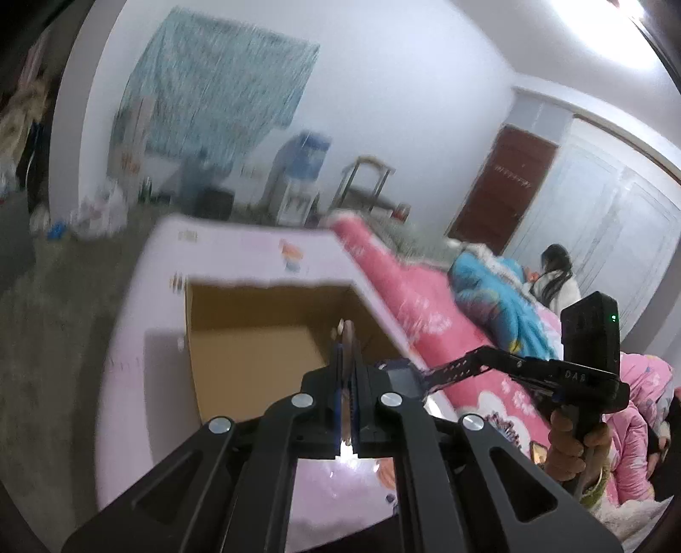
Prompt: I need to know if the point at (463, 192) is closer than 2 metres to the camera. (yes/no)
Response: No

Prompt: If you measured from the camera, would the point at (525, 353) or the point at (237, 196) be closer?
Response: The point at (525, 353)

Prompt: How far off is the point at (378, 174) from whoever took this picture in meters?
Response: 2.23 metres

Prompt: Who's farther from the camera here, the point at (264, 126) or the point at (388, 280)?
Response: The point at (264, 126)

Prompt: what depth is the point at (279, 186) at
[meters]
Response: 1.90 metres

